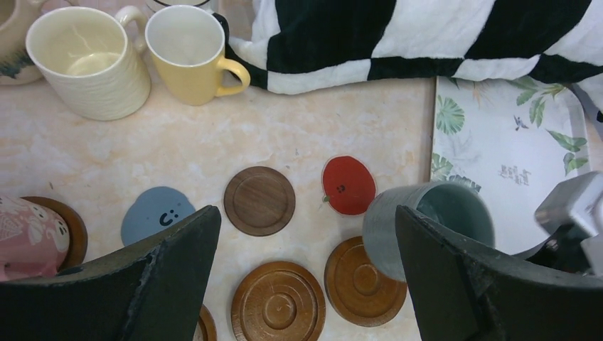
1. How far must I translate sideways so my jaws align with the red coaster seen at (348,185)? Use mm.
59 mm to the right.
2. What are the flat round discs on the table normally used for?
Resting cups or mugs on
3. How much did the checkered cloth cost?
The photo can't tell us.
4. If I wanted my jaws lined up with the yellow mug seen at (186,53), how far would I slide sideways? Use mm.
152 mm to the left.
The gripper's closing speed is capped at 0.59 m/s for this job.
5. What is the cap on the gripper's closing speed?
The closing speed is capped at 0.59 m/s.
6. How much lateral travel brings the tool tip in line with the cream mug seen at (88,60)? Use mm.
280 mm to the left.
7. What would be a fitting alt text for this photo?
A gripper holds a mug above a table with round coasters, other mugs, a leaf-patterned tray and a checkered cloth.
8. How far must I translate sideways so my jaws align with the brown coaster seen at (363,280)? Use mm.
71 mm to the right.
